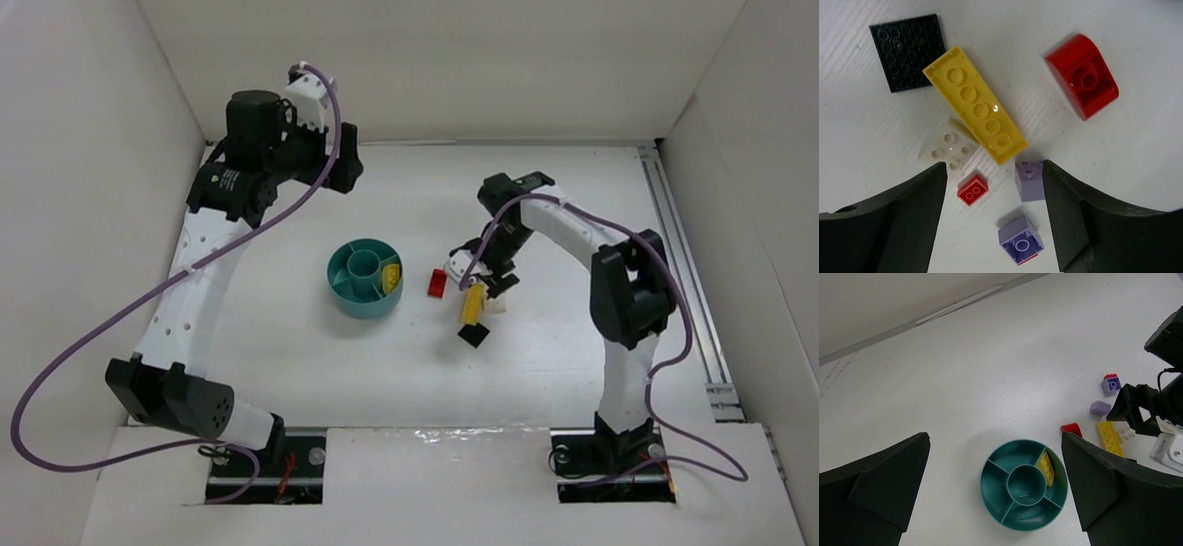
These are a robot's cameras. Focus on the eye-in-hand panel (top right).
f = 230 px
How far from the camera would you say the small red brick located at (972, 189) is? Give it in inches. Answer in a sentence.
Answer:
The camera is separated from the small red brick located at (972, 189) by 7.8 inches.
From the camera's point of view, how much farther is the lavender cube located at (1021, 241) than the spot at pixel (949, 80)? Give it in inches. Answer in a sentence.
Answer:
The offset in depth of the lavender cube located at (1021, 241) relative to the spot at pixel (949, 80) is 1.9 inches.
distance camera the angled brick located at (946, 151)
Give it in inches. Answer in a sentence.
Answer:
The camera is separated from the angled brick located at (946, 151) by 6.9 inches.
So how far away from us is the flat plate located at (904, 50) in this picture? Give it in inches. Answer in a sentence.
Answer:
Along the camera's viewing axis, the flat plate located at (904, 50) is 6.4 inches out.
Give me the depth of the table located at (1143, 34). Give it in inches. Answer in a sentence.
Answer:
From the lens, the table located at (1143, 34) is about 7.1 inches away.
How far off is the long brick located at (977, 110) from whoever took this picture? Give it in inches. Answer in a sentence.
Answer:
The long brick located at (977, 110) has a depth from the camera of 6.9 inches.
